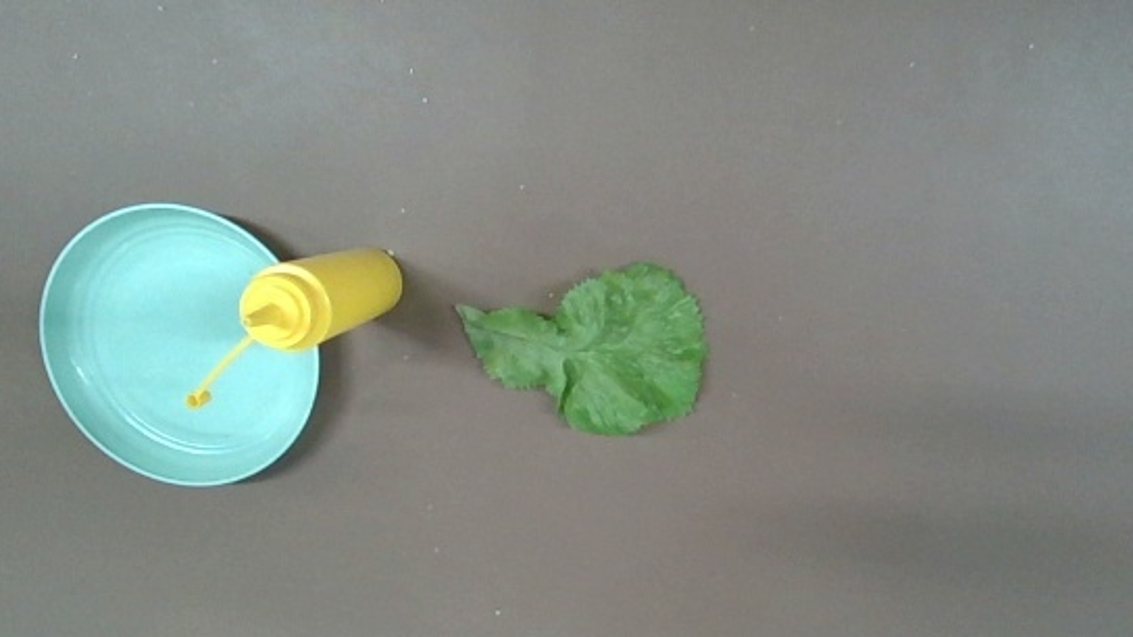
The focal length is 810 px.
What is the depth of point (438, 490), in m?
0.589
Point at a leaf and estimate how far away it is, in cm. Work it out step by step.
Position in the image: (617, 357)
Endpoints: (500, 381), (702, 331)
Size in pixels = √((702 − 500)² + (381 − 331)²) = 208 px
Actual size ≈ 14.3 cm
Distance from the camera = focal length × actual size ÷ size in pixels = 810 × 14.3 ÷ 208 = 55.7 cm
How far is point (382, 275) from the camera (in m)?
0.513
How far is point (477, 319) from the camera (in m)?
0.550
